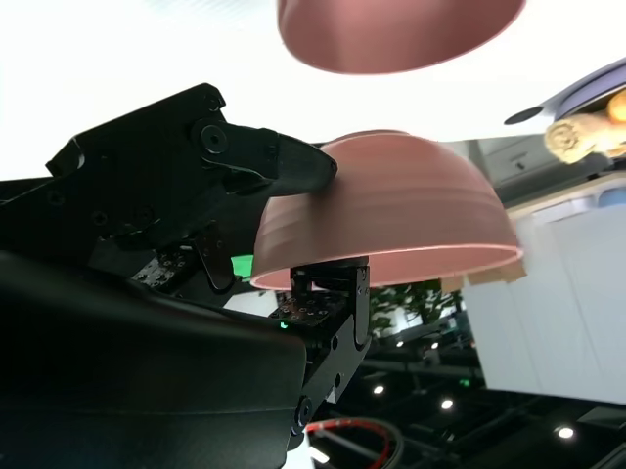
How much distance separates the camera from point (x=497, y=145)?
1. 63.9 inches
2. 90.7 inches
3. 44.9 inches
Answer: 1
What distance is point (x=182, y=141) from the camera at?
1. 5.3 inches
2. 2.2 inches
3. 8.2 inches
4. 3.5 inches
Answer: 4
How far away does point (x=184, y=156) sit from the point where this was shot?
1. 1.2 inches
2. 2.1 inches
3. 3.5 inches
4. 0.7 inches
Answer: 3
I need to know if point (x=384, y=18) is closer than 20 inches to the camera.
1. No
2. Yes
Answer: 2
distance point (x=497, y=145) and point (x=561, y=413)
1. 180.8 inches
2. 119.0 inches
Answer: 2
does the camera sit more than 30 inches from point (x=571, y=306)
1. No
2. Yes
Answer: 2
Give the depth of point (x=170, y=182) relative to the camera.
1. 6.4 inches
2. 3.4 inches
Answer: 2
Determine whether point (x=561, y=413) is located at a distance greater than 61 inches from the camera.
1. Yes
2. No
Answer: 1
